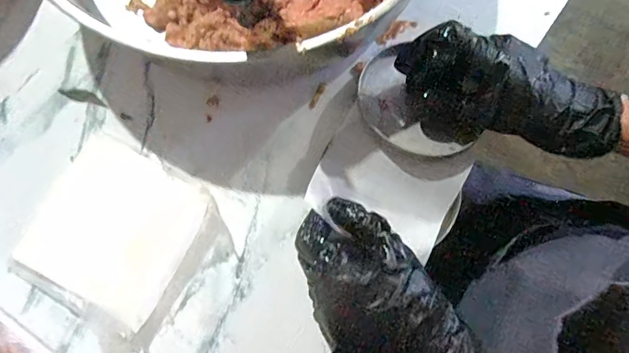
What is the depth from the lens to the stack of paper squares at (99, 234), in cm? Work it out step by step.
Edges: (158, 161), (71, 297)
Real size parallel to the image plane: about 13.2 cm
Apparent size = sqrt((158 - 71)^2 + (297 - 161)^2) = 161 px
Focal length: about 440 px
Distance = focal length * real size / apparent size = 440 * 13.2 / 161 = 36.1 cm
